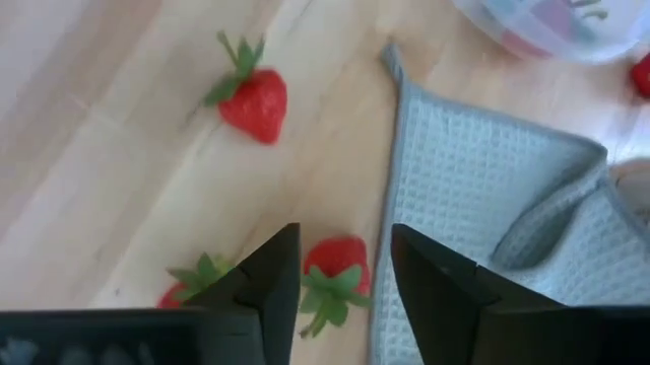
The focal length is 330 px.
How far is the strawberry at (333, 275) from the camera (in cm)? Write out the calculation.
Real size ≈ 4.5 cm
Endpoints: (332, 239), (336, 326)
Apparent size = sqrt((336 - 332)^2 + (326 - 239)^2) = 87 px
Depth = focal length * real size / apparent size = 330 * 4.5 / 87 = 17.1 cm
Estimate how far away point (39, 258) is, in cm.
13.9
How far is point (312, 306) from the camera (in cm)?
16.7
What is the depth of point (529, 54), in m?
0.192
